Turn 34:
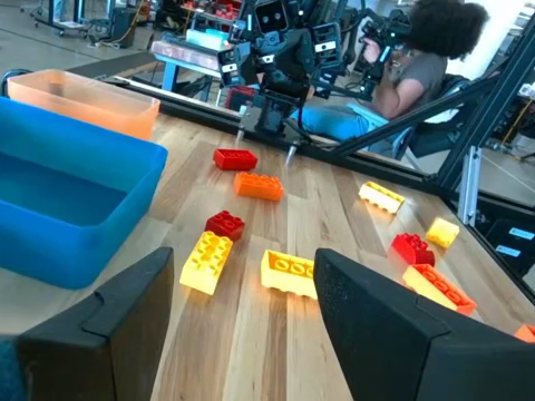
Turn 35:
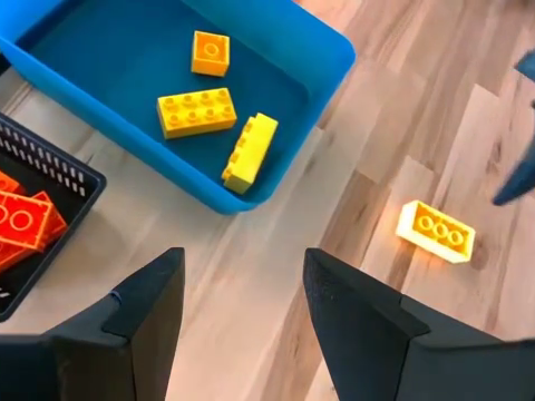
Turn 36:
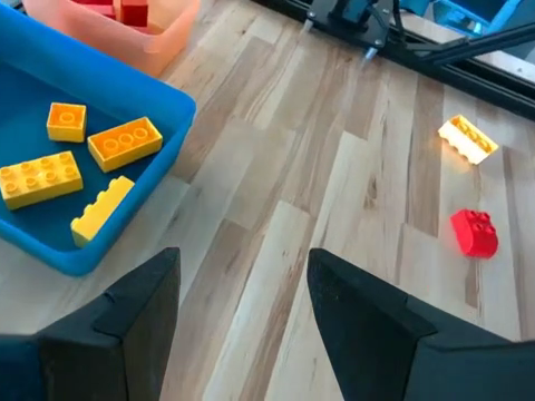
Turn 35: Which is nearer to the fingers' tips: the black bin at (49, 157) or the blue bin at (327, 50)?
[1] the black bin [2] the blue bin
1
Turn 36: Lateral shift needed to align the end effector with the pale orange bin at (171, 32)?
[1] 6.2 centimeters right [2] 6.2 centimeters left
2
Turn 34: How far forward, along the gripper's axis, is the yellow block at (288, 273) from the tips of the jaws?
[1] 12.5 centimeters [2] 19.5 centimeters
2
